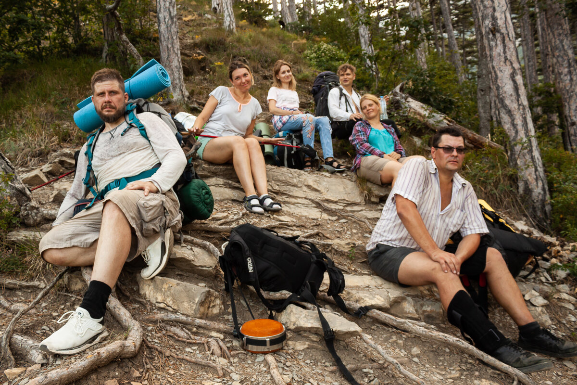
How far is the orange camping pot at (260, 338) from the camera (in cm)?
268.0
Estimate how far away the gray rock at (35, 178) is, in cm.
516.8
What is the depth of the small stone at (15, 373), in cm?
227.7
